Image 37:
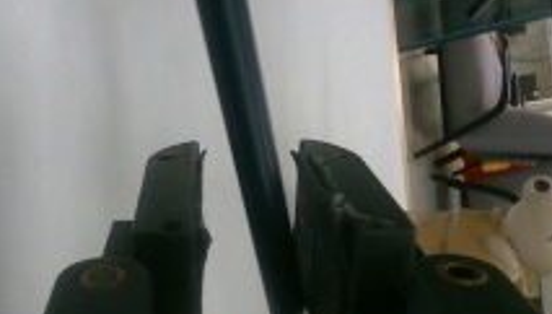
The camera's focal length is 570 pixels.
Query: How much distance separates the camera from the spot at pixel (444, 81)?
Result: 3.4m
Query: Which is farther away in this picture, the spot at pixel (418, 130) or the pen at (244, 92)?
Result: the spot at pixel (418, 130)
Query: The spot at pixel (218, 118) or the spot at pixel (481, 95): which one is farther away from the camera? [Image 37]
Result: the spot at pixel (481, 95)
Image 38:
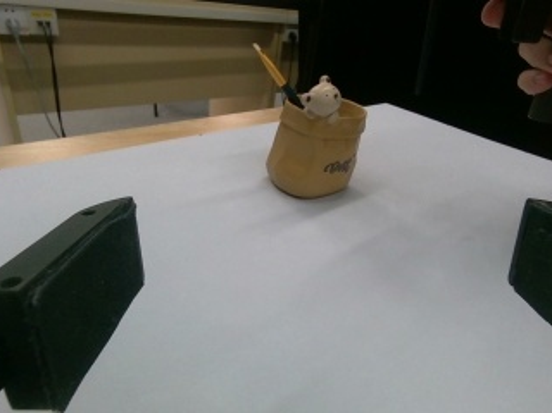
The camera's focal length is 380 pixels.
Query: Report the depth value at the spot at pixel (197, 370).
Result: 0.2m
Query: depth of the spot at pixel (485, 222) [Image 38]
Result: 0.3m
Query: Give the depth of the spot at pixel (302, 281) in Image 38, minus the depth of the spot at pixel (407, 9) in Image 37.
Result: -1.4m
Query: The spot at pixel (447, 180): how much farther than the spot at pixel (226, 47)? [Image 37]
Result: 3.8m
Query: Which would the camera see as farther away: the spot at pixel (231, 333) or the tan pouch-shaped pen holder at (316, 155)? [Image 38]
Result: the tan pouch-shaped pen holder at (316, 155)
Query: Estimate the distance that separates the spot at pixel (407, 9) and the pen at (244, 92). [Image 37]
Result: 1.7m
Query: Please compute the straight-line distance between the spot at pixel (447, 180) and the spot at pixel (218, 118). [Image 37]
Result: 3.9m
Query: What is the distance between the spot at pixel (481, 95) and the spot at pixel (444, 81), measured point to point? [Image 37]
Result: 0.2m
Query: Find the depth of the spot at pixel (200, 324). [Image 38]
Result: 0.2m
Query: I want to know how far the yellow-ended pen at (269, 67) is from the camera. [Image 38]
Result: 0.3m
